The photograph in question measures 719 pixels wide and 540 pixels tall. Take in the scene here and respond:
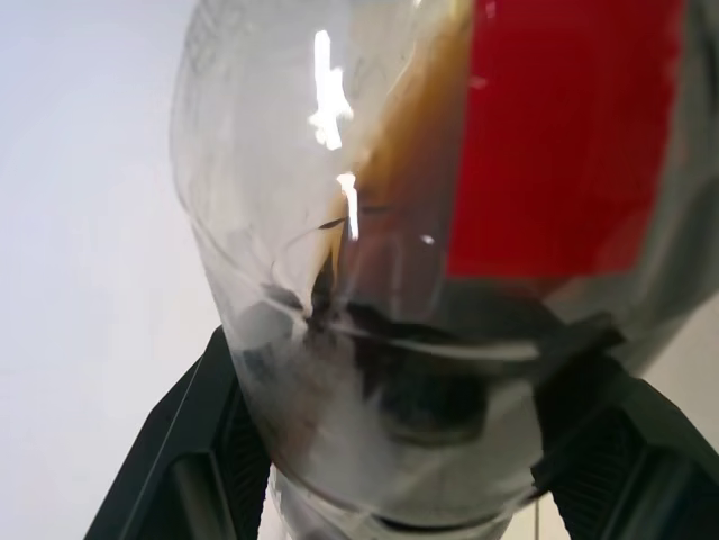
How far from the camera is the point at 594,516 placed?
7.1 centimetres

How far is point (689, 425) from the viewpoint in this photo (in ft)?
0.224

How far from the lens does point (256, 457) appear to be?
0.236ft

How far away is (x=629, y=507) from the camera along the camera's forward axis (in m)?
0.066

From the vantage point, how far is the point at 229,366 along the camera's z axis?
71 mm

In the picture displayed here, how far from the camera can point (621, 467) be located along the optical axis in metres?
0.067

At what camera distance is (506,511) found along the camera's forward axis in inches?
3.06

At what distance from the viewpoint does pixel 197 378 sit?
0.232 ft

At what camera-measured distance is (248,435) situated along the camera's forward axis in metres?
0.070
